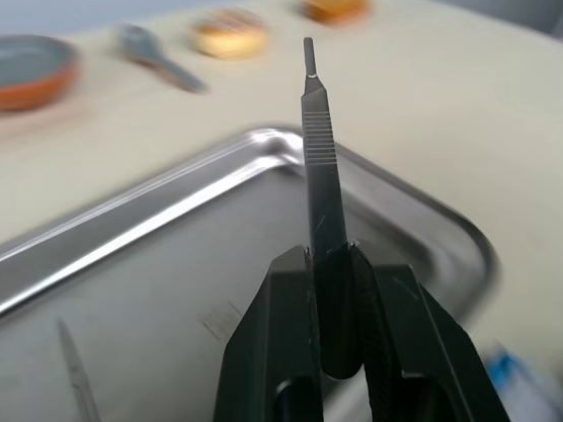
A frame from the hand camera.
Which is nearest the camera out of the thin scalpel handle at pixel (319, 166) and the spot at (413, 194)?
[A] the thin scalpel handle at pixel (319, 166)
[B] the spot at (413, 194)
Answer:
A
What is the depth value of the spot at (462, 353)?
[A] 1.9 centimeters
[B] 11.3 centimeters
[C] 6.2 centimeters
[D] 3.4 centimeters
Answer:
C
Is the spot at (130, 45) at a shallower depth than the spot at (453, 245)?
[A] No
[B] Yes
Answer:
A
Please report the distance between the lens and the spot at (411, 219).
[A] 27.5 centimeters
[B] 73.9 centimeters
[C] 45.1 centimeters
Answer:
A
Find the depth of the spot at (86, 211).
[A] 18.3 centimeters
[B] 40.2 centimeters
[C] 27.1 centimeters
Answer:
C
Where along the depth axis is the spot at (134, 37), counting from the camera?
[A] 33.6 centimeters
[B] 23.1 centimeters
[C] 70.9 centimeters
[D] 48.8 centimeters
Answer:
D
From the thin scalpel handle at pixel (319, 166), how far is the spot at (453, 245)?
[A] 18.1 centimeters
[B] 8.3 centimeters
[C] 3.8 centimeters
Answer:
A
